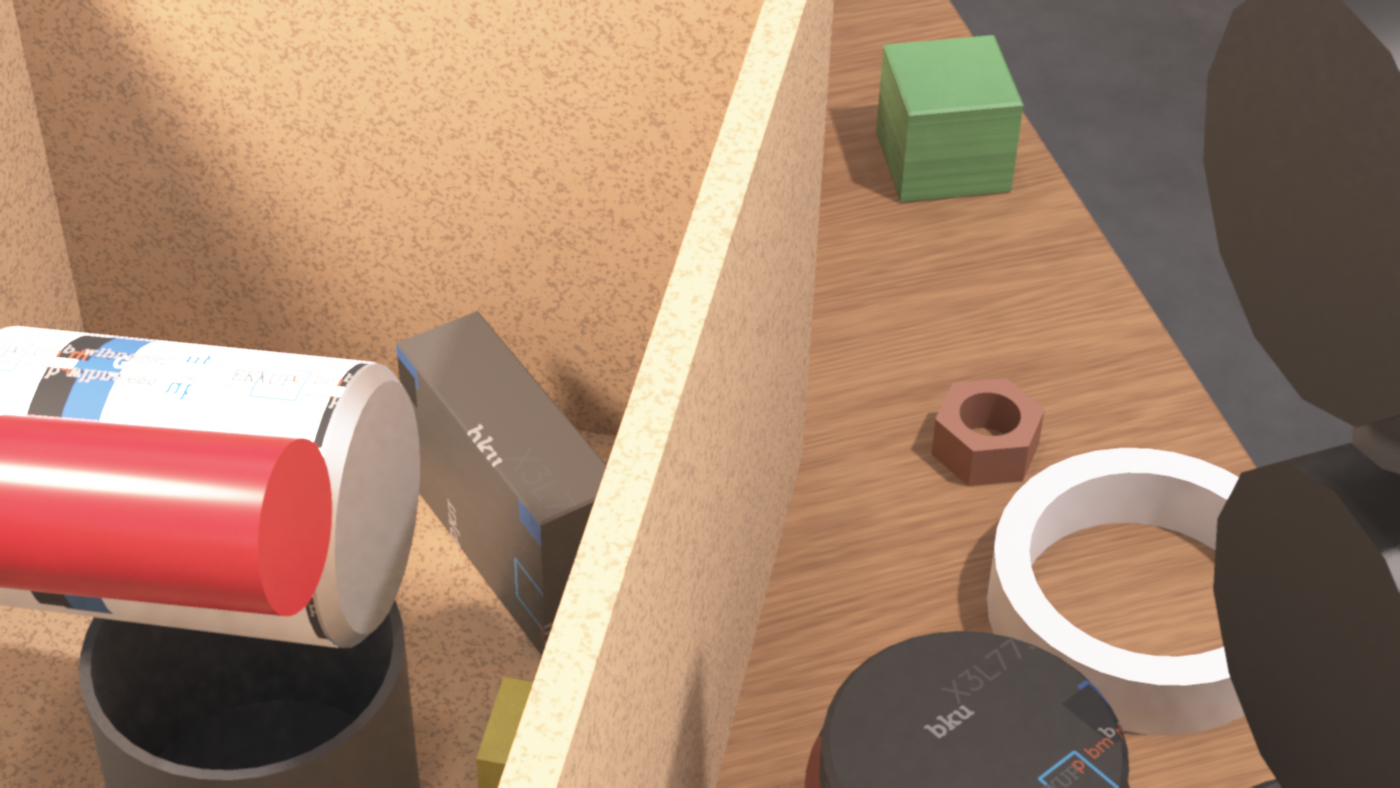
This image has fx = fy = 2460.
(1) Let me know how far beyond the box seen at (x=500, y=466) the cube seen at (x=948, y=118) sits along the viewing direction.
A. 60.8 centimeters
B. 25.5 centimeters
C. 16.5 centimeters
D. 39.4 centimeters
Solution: C
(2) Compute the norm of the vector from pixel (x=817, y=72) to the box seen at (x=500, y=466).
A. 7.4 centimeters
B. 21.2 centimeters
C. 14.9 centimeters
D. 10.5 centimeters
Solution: C
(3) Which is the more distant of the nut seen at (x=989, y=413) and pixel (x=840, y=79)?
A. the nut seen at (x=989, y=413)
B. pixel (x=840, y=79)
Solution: B
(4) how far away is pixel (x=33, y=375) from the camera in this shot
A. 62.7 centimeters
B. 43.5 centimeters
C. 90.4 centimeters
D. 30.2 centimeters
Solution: A
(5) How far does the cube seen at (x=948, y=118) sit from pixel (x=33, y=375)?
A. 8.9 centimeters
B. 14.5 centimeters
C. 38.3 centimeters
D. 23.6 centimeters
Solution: C
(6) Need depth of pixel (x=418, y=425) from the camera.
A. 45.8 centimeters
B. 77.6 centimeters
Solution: B
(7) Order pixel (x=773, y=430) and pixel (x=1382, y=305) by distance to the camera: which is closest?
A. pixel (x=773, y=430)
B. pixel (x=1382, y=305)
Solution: B
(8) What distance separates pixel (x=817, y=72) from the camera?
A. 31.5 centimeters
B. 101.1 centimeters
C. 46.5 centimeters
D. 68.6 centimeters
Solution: D
